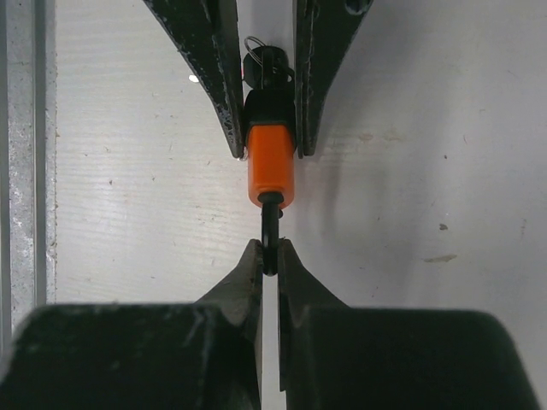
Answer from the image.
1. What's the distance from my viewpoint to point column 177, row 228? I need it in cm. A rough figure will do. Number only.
20
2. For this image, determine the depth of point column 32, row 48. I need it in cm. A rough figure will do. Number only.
21
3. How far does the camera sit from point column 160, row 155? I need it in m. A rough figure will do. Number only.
0.20
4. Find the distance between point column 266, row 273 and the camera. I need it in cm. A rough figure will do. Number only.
10
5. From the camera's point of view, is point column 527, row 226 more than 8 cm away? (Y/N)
Y
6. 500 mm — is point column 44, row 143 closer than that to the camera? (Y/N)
Y
